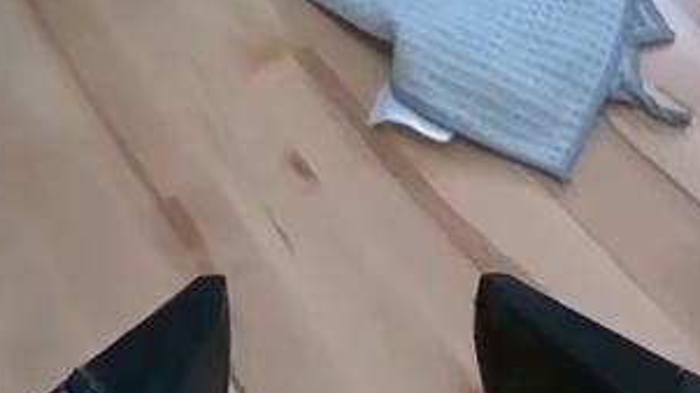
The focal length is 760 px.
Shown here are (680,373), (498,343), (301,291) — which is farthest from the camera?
(301,291)

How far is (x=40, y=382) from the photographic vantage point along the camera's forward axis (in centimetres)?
32.5

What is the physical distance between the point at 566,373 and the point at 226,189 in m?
0.311

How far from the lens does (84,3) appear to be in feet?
1.478

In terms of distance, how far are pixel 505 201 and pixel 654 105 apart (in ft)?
0.317

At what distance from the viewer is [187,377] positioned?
75 mm

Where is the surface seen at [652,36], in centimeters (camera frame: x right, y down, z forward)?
(16.6, -8.9, 42.4)

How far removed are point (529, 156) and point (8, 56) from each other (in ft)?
0.982

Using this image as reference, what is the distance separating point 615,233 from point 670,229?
2.7cm

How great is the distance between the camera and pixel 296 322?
34.1cm

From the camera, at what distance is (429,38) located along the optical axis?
1.266 feet

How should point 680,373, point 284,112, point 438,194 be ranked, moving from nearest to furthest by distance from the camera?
point 680,373
point 438,194
point 284,112

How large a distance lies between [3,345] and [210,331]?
11.45 inches

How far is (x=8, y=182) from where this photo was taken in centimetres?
38.1

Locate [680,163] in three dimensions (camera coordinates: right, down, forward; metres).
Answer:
(0.164, -0.016, 0.385)

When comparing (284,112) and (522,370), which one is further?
(284,112)

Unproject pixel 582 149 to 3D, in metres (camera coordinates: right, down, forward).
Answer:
(0.117, -0.024, 0.389)

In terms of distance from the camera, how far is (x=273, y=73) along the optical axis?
1.375ft

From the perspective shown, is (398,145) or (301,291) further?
(398,145)

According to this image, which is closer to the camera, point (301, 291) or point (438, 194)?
point (301, 291)

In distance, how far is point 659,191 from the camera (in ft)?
1.237

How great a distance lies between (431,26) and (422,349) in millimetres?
164

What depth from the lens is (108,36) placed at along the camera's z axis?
43.6cm
